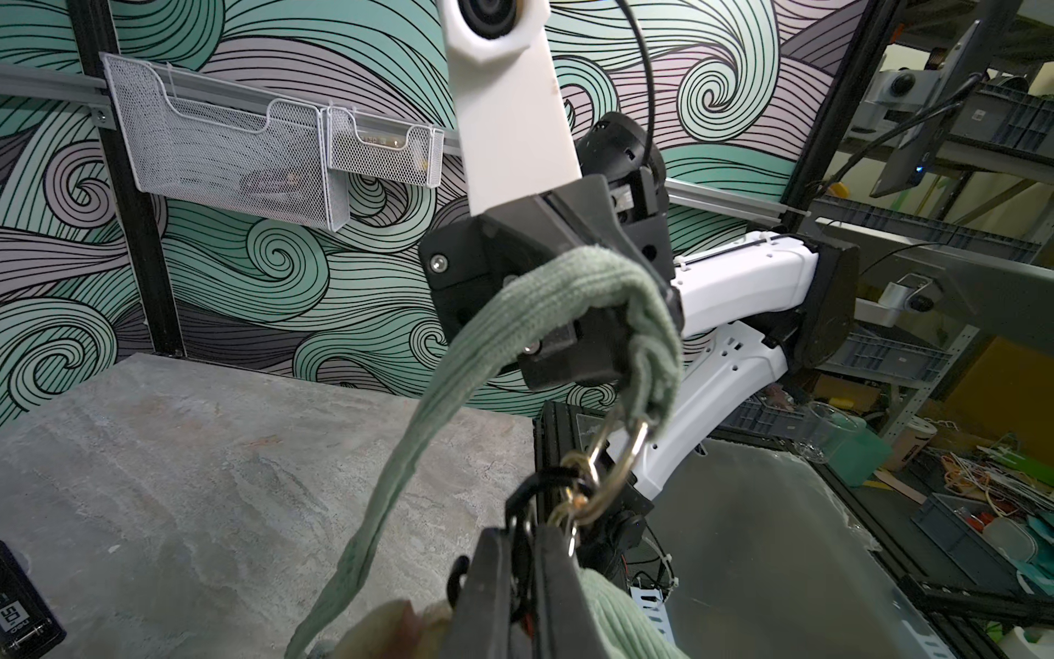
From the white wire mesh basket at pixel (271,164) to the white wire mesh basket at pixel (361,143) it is 13 centimetres.
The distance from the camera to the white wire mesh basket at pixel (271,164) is 50 centimetres.
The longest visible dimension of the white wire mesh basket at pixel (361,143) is 15 centimetres.
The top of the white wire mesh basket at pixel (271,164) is 41 centimetres above the tabletop.
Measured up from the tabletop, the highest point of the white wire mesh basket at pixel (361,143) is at 41 centimetres.
